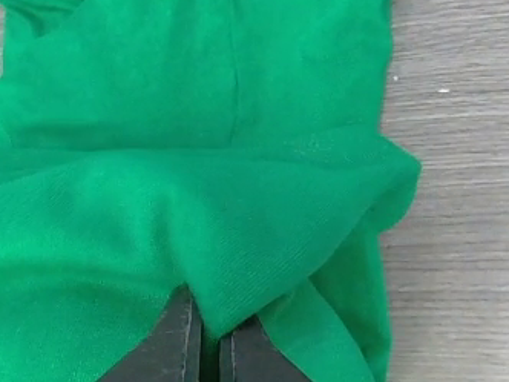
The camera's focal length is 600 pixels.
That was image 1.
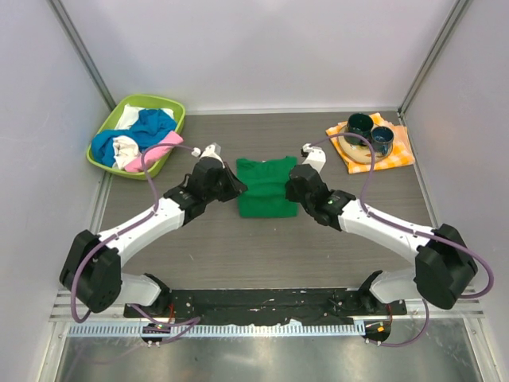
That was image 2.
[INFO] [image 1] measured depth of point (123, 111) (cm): 28.7
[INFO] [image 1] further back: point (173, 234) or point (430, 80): point (430, 80)
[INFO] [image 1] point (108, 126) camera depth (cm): 28.8
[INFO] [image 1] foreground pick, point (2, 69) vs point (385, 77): point (385, 77)
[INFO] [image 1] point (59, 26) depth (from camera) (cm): 30.2
